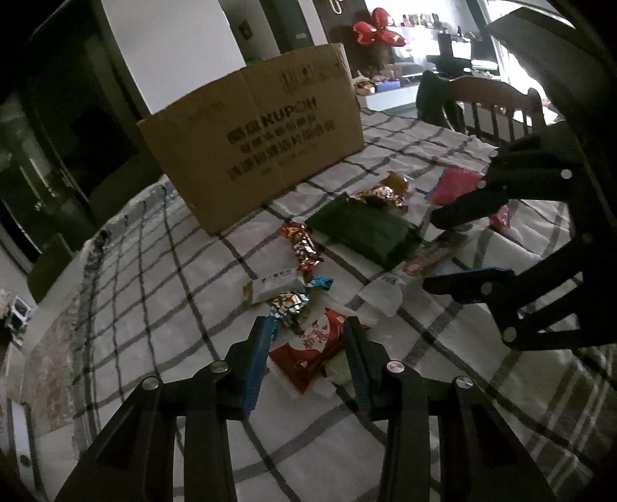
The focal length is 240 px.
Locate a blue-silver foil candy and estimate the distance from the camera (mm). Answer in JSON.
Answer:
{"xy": [293, 301], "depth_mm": 151}

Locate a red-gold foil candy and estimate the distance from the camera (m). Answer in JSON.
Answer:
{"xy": [303, 243], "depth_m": 0.180}

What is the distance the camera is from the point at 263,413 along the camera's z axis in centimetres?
12.0

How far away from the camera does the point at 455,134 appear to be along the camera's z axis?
249 mm

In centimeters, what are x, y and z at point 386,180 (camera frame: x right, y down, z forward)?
(7.6, -7.8, 20.8)

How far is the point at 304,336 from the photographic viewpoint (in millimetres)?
129

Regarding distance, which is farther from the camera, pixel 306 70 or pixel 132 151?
pixel 132 151

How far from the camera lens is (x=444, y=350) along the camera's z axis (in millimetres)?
113

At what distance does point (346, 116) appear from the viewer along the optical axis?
0.24 m

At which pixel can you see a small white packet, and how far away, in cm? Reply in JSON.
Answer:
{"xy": [276, 290], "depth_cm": 16.5}

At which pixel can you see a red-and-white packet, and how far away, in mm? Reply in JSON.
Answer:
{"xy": [312, 348], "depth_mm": 124}

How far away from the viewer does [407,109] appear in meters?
1.99

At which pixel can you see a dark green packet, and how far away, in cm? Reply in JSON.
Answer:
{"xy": [363, 232], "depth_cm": 17.8}

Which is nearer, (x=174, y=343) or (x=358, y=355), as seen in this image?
(x=358, y=355)

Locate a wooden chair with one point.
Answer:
[498, 104]

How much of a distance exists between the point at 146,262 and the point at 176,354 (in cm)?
16.8

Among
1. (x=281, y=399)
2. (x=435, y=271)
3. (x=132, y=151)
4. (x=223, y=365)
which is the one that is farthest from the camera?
(x=132, y=151)

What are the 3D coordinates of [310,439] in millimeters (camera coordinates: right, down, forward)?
(2, 96, 104)

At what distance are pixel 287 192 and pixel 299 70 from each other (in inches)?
5.39

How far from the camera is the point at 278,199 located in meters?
0.26

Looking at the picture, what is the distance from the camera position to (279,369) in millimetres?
126

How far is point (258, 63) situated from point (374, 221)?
179mm

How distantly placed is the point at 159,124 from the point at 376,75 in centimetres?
260.1
